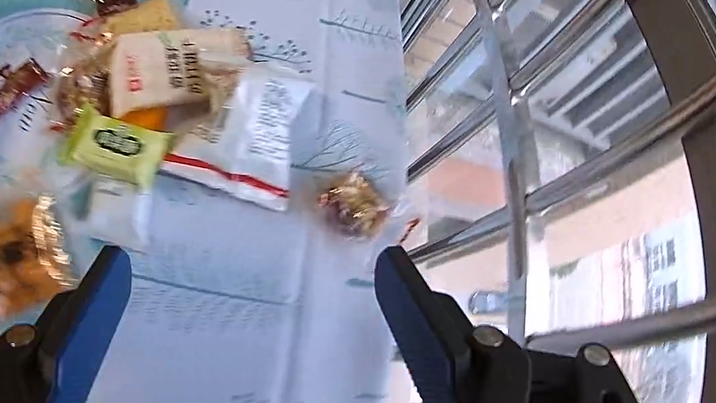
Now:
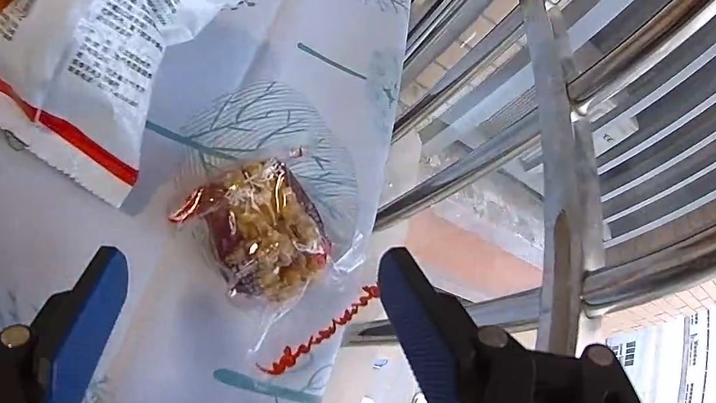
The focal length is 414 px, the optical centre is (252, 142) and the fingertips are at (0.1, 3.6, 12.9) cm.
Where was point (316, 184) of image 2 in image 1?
[373, 173]
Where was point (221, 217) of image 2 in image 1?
[337, 203]
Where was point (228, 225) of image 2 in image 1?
[341, 206]
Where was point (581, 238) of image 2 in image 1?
[522, 175]
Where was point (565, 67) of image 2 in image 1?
[508, 65]
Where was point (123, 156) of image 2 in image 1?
[281, 186]
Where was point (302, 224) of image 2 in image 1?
[375, 197]
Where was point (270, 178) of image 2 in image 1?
[356, 180]
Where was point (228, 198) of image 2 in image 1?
[340, 194]
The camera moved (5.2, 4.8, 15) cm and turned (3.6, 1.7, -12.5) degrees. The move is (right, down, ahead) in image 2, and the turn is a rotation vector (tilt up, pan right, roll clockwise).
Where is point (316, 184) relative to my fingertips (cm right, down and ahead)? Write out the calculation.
In image 1: (373, 173)
Lens distortion: small
Without the rotation = (373, 173) rotated by (-3.6, -1.7, 12.5) degrees = (348, 223)
Parallax in y = 223 - 184 = 39 px
Pixels from centre = 223 - 142 = 81 px
Depth = (focal length * move down - pixels from centre * move ahead) / parallax = (414 * 4.8 - 81 * 15) / 39 = (1987.2 - 1215) / 39 = 772.2 / 39 = 19.8 cm
Right of the camera = (x - centre x) * depth / focal length = (316 - 252) * 19.8 / 414 = 3.1 cm
Down from the camera = (y - centre y) * depth / focal length = (184 - 142) * 19.8 / 414 = 2.0 cm
Offset = (right, down, depth) - fingertips = (3.1, 2.0, 19.8) - (0.1, 3.6, 12.9) = (3.0, -1.6, 6.9) cm
Between the fingers? no
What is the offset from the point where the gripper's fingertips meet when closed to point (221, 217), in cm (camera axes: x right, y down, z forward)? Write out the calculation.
In image 1: (337, 203)
Lens distortion: small
Without the rotation = (337, 203) rotated by (-3.6, -1.7, 12.5) degrees = (307, 245)
Parallax in x = 307 - 221 = 86 px
Pixels from centre = 307 - 252 = 55 px
Depth = (focal length * move right - pixels from centre * move ahead) / parallax = (414 * 5.2 - 55 * 15) / 86 = (2152.8 - 825) / 86 = 1327.8 / 86 = 15.4 cm
Right of the camera = (x - centre x) * depth / focal length = (221 - 252) * 15.4 / 414 = -1.2 cm
Down from the camera = (y - centre y) * depth / focal length = (217 - 142) * 15.4 / 414 = 2.8 cm
Offset = (right, down, depth) - fingertips = (-1.2, 2.8, 15.4) - (0.1, 3.6, 12.9) = (-1.3, -0.8, 2.5) cm
Between the fingers? no
